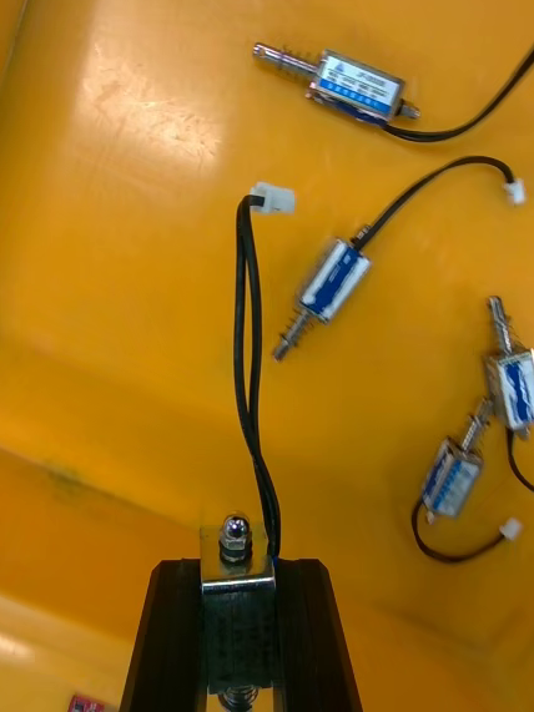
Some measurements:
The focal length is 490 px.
Between point (368,15) and point (160,390), the one closer to the camera is point (368,15).
The range from the camera to point (479,395) is 0.213 m.
The camera sees point (186,389) at a depth of 0.211 m.
The depth of point (251,8) is 0.167 m.
